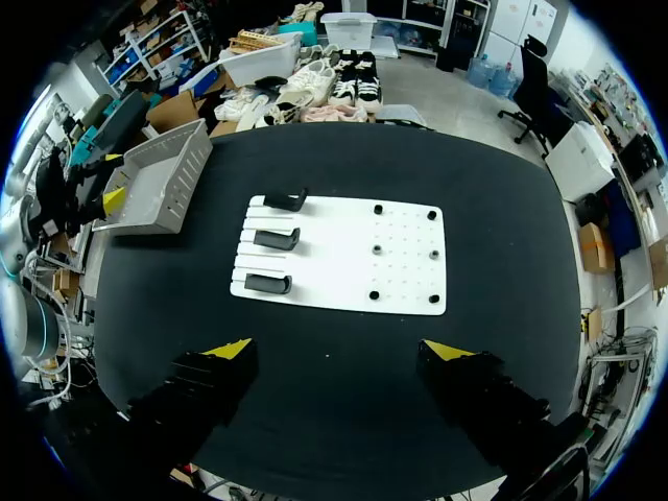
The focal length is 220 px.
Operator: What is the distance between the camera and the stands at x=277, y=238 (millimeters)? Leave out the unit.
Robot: 275
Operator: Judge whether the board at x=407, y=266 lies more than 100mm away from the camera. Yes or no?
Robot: Yes
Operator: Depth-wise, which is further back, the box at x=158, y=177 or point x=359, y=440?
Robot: box at x=158, y=177
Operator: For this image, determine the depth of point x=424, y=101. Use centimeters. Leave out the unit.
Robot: 145.9
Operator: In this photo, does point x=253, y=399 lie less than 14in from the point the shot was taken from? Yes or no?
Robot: Yes
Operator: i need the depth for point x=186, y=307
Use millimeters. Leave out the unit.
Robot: 293
